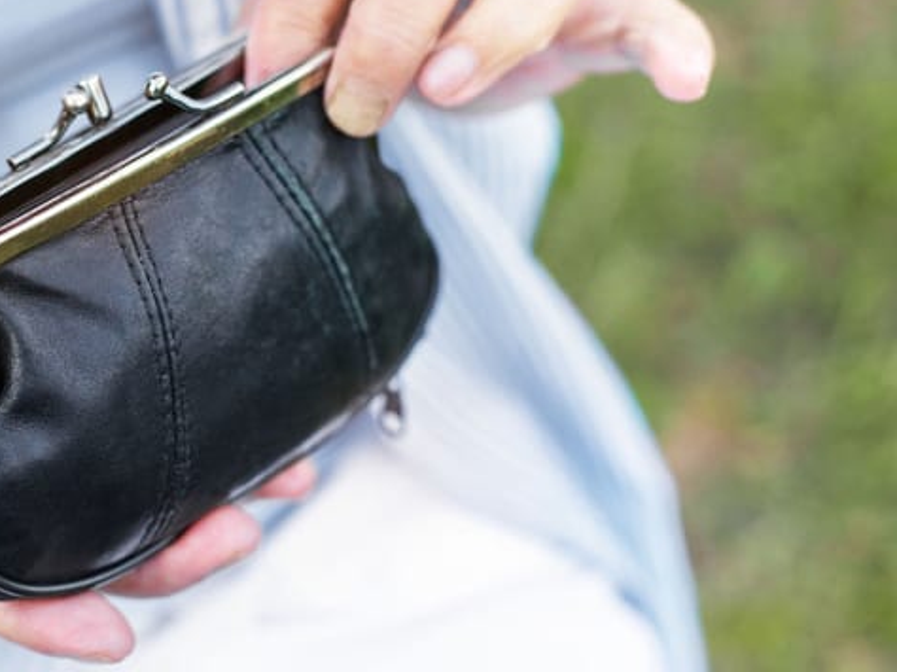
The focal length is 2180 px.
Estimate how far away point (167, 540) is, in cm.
48.0
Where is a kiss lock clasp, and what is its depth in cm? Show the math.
Position in the image: (103, 108)
Opposite edges: (8, 158), (243, 84)
Size in pixels = √((243 - 8)² + (158 - 84)²) = 246 px
Real size ≈ 5.0 cm
Distance = focal length · real size / size in pixels = 2180 · 5.0 / 246 = 44.3 cm
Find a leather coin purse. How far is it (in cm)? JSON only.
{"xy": [152, 324], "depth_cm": 44.8}
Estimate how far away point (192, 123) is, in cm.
45.2
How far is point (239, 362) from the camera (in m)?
0.462
